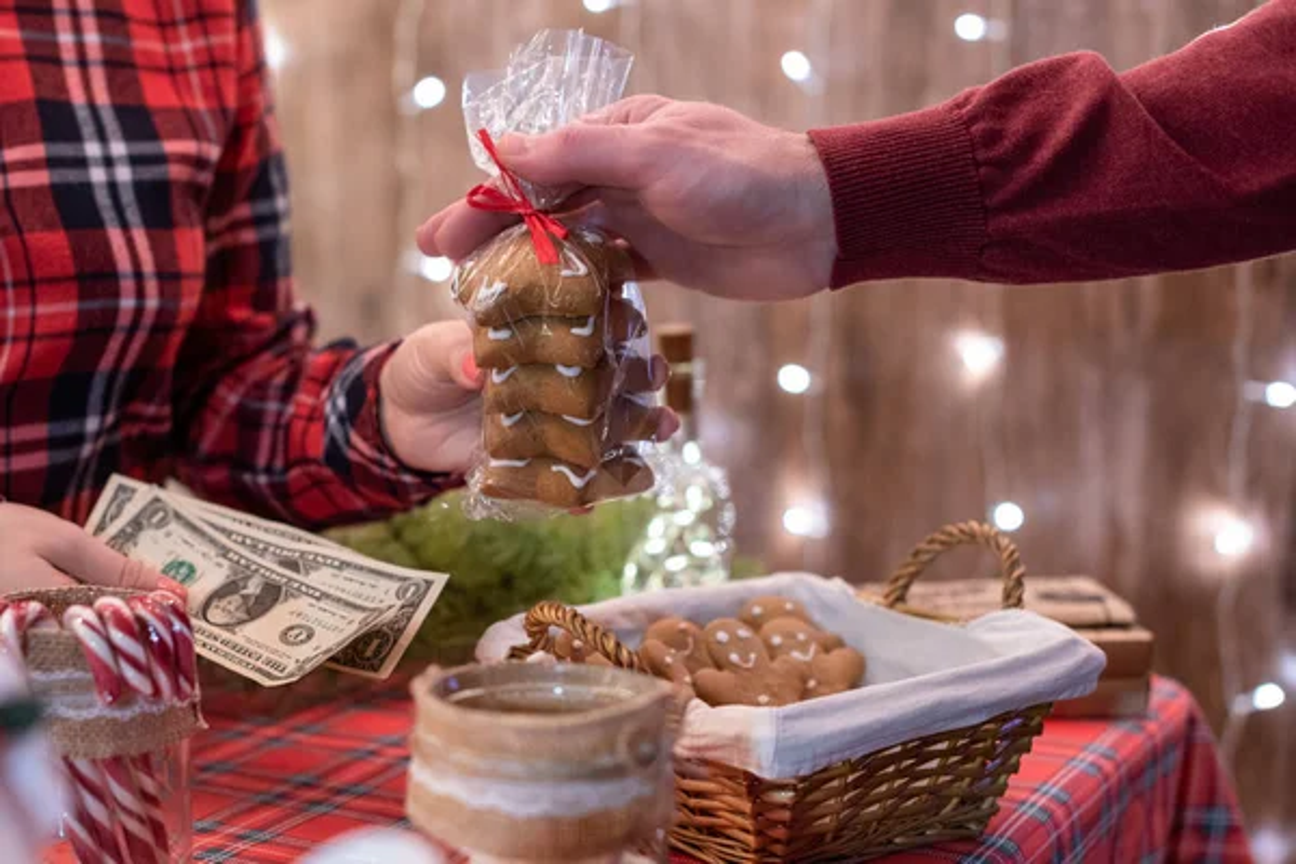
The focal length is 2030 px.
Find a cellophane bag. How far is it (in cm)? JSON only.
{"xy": [551, 307], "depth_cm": 90.8}
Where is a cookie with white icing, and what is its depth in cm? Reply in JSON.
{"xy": [571, 433], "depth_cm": 92.0}
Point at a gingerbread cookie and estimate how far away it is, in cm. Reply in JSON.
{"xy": [569, 387], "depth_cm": 91.3}
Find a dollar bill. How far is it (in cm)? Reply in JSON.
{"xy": [303, 562], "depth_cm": 97.8}
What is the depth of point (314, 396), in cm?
115.7
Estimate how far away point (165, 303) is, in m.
1.096
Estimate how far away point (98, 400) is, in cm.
108.4
